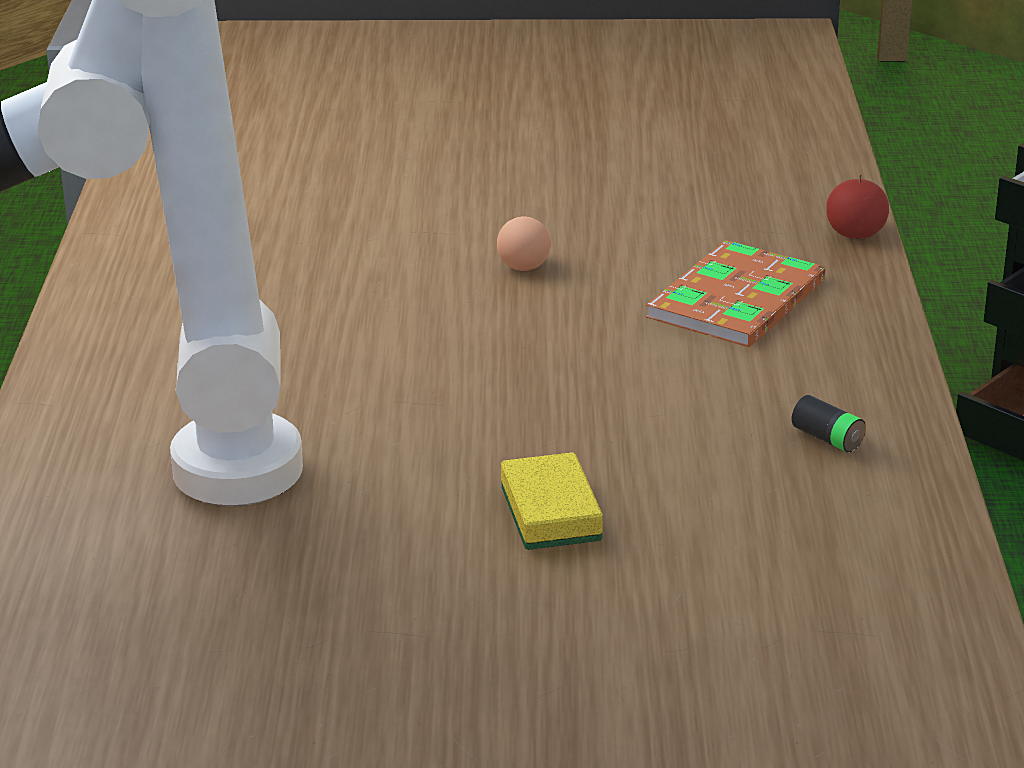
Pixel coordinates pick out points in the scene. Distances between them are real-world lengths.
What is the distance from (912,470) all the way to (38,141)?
2.674ft

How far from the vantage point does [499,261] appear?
7.731ft

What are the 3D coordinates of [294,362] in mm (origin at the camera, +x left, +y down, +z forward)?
(213, -21, 2173)

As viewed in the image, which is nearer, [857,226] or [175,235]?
[175,235]

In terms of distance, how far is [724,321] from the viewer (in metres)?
2.21

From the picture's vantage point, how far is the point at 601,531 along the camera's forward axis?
1.90 metres

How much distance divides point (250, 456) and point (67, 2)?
11.757ft

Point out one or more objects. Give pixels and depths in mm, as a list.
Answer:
- battery (828, 423): 2015 mm
- sponge (551, 501): 1905 mm

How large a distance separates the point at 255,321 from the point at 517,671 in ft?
1.28

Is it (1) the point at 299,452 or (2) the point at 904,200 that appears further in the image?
(2) the point at 904,200

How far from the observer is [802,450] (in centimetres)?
202.5

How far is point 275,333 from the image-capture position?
1.95m

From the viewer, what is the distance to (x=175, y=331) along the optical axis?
2229 millimetres

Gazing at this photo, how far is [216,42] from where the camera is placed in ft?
5.84

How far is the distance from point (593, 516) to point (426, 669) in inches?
8.84

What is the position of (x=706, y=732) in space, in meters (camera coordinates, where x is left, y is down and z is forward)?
(-0.147, 0.263, 1.679)

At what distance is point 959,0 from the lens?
17.320 ft
